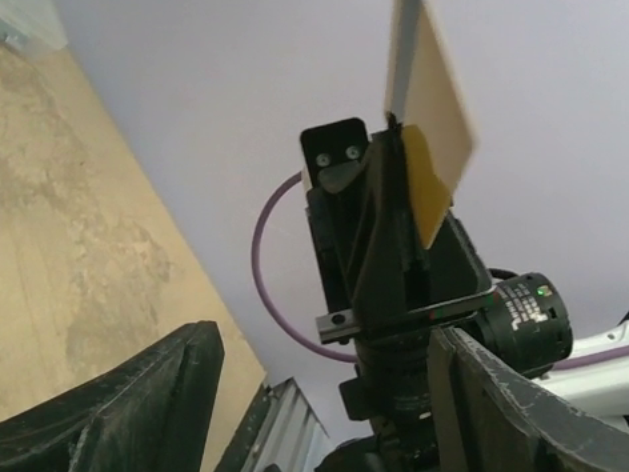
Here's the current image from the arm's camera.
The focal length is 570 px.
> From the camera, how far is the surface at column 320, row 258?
0.280 metres
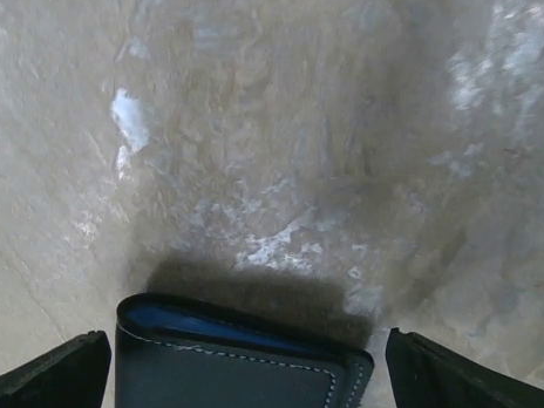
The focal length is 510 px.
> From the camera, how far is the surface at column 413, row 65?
0.126 metres
